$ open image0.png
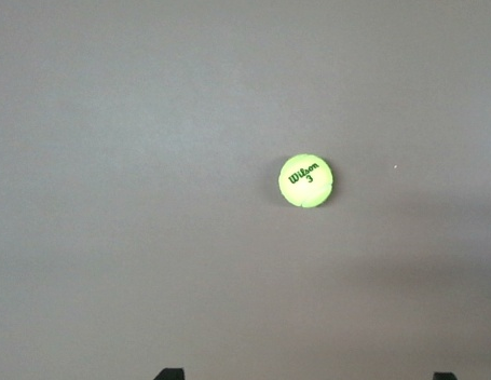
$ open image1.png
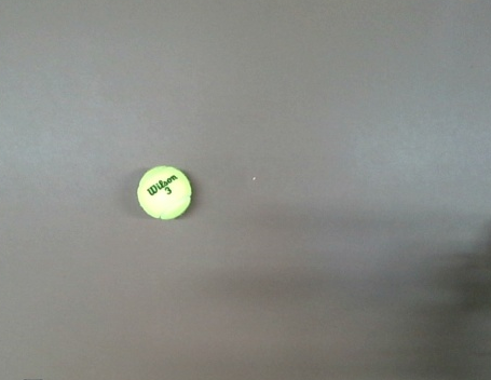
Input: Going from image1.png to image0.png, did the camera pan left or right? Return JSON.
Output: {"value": "left"}
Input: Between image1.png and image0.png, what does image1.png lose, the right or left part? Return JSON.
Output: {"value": "left"}
